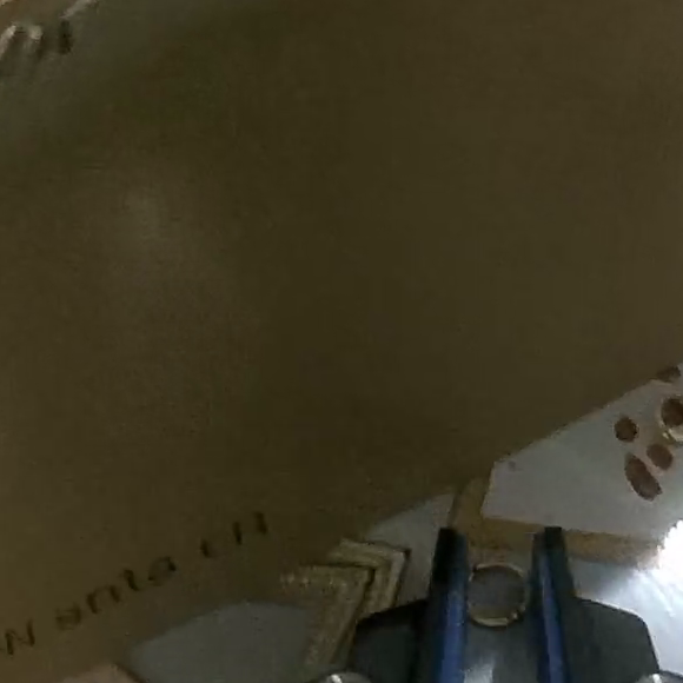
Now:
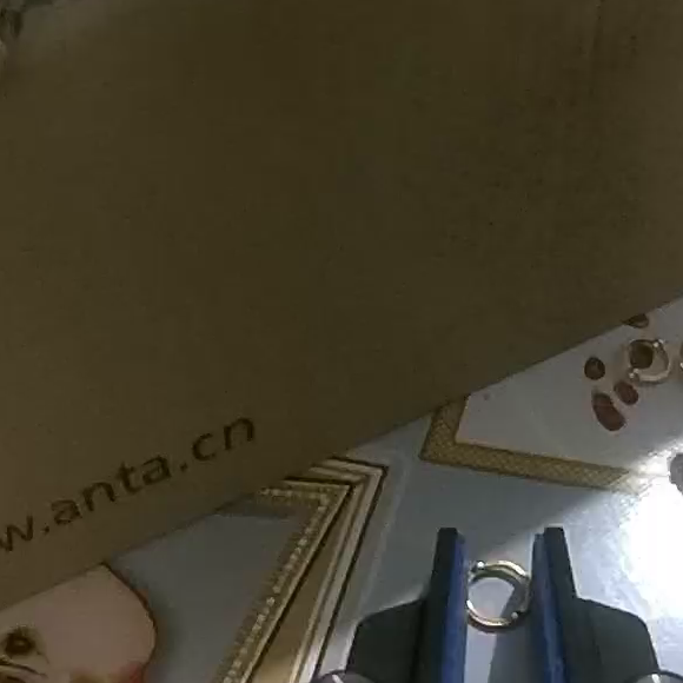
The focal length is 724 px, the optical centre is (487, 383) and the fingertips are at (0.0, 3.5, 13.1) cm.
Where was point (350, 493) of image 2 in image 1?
[371, 580]
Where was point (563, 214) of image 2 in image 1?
[594, 276]
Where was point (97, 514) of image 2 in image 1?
[101, 615]
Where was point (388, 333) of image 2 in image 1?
[407, 415]
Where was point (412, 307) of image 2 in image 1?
[433, 387]
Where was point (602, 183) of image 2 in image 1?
[635, 239]
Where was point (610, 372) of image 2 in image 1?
[642, 433]
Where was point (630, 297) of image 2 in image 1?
[658, 349]
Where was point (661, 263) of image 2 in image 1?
out of view
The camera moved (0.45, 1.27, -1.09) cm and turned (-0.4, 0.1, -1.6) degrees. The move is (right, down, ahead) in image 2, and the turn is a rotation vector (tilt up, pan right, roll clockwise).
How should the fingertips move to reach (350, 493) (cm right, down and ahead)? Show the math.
In image 1: (371, 580)
Lens distortion: small
Corrected for the turn = (371, 580) rotated by (0.4, -0.1, 1.6) degrees = (365, 571)
Parallax in y = 571 - 493 = 78 px
Pixels from centre = 571 - 383 = 188 px
Depth = (focal length * move down - pixels from centre * move ahead) / parallax = (724 * 1.27 - 188 * (-1.09)) / 78 = (919.48 - (-204.92)) / 78 = 1124.4 / 78 = 14.4 cm
Right of the camera = (x - centre x) * depth / focal length = (350 - 487) * 14.4 / 724 = -2.7 cm
Down from the camera = (y - centre y) * depth / focal length = (493 - 383) * 14.4 / 724 = 2.2 cm
From the fingertips = (right, down, depth) - fingertips = (-2.7, 2.2, 14.4) - (0.0, 3.5, 13.1) = (-2.7, -1.3, 1.3) cm
Between the fingers? no
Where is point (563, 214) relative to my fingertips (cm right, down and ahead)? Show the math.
In image 1: (594, 276)
Lens distortion: small
Corrected for the turn = (594, 276) rotated by (0.4, -0.1, 1.6) degrees = (596, 274)
Parallax in y = 274 - 214 = 60 px
Pixels from centre = 274 - 383 = -109 px
Depth = (focal length * move down - pixels from centre * move ahead) / parallax = (724 * 1.27 - (-109) * (-1.09)) / 60 = (919.48 - 118.81) / 60 = 800.67 / 60 = 13.3 cm
Right of the camera = (x - centre x) * depth / focal length = (563 - 487) * 13.3 / 724 = 1.4 cm
Down from the camera = (y - centre y) * depth / focal length = (214 - 383) * 13.3 / 724 = -3.1 cm
From the fingertips = (right, down, depth) - fingertips = (1.4, -3.1, 13.3) - (0.0, 3.5, 13.1) = (1.4, -6.6, 0.2) cm
Between the fingers? no
